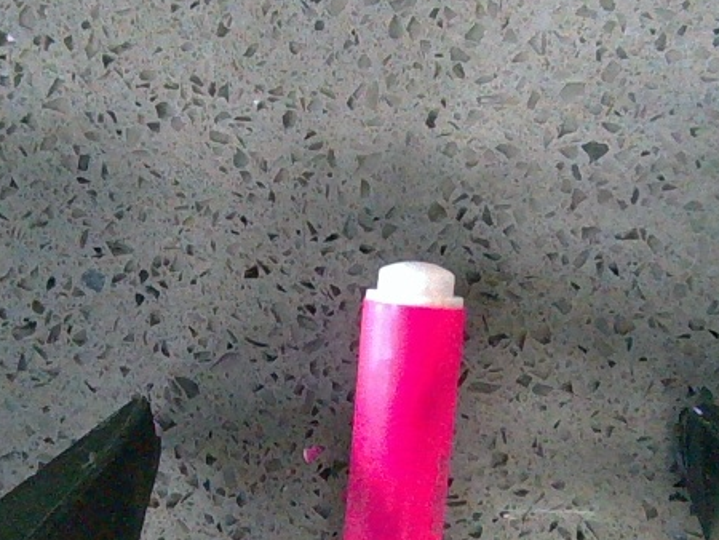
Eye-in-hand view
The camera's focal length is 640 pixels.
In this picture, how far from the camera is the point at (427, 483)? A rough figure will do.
0.09 m
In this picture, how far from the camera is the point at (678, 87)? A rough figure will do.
0.10 m
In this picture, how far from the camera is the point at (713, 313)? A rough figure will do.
0.10 m
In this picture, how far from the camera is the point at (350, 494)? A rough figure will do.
0.10 m
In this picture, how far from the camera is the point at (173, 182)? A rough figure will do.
0.10 m
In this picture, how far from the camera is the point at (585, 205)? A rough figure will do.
0.10 m
